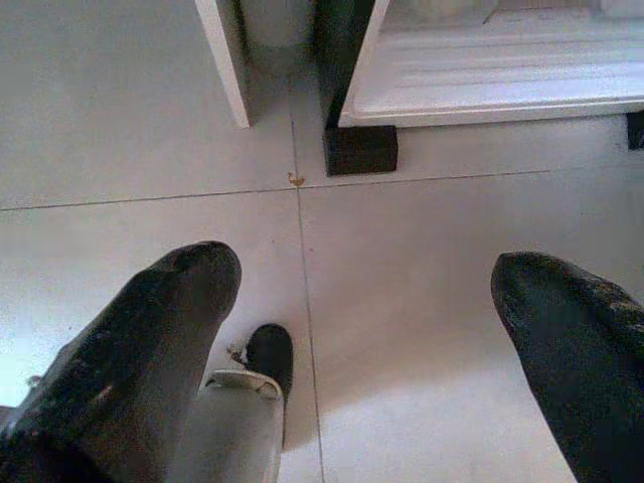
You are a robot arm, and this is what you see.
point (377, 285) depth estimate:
65.7 centimetres
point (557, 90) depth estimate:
66.1 centimetres
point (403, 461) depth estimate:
61.9 centimetres
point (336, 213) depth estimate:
66.3 centimetres
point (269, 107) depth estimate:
66.0 centimetres
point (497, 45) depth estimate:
62.1 centimetres
